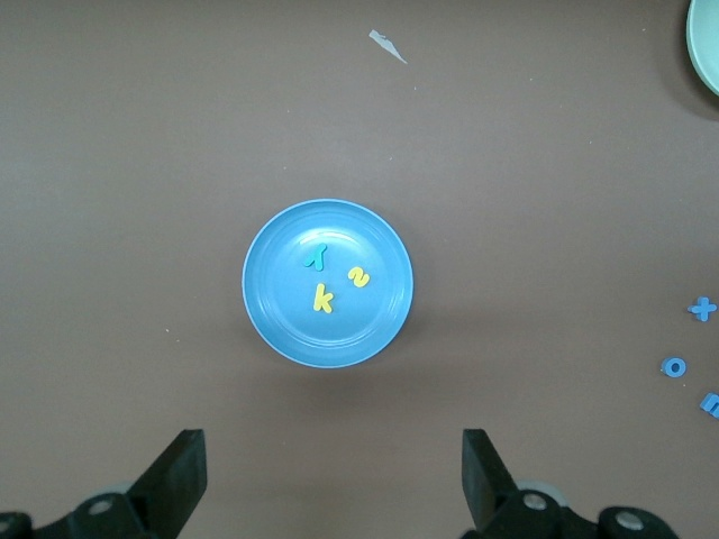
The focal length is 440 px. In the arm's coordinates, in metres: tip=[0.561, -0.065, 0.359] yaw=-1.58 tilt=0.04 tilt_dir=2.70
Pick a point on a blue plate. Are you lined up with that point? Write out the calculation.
Blue plate: pixel (281, 326)
Where the gripper would land: (360, 287)
Gap right in the image ≈ -0.095 m
Gap up in the image ≈ -0.044 m
Image right, in the arm's axes = (cos(yaw), sin(yaw)) = (cos(-1.58), sin(-1.58)) = (-0.009, -1.000)
Image up, in the arm's axes = (-sin(yaw), cos(yaw)) = (1.000, -0.009)
Move = gap right × image right + gap up × image up = -0.095 × (-0.009, -1.000) + (-0.044) × (1.000, -0.009) = (-0.043, 0.095) m
Goal = tip + move = (0.561, -0.065) + (-0.043, 0.095) = (0.518, 0.030) m
Length of the move = √((-0.043)² + 0.095²) = 0.104 m
Lined up (within 0.02 m)? 0.104 ≥ 0.02, so no
